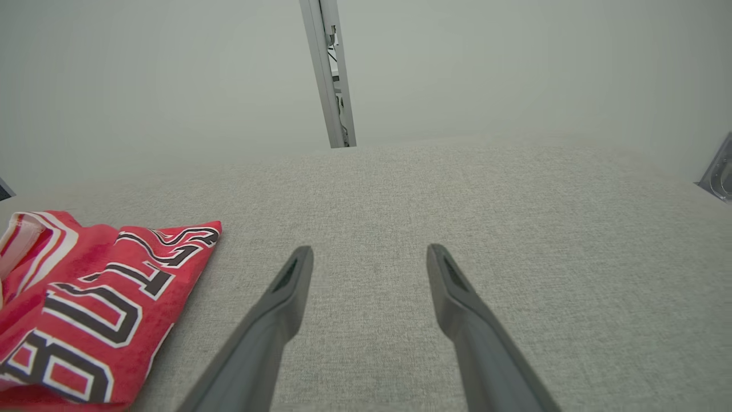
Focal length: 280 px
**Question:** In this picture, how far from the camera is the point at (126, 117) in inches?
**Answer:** 25.8

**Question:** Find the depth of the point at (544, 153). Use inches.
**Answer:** 13.1

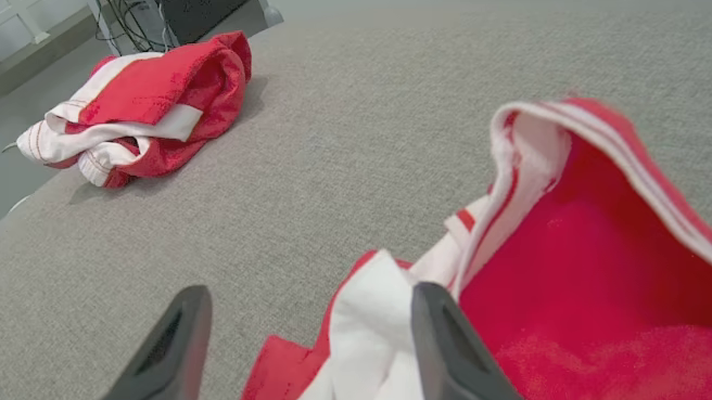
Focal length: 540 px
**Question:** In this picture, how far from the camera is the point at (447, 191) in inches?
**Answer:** 9.0

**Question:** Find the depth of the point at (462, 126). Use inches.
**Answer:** 10.4

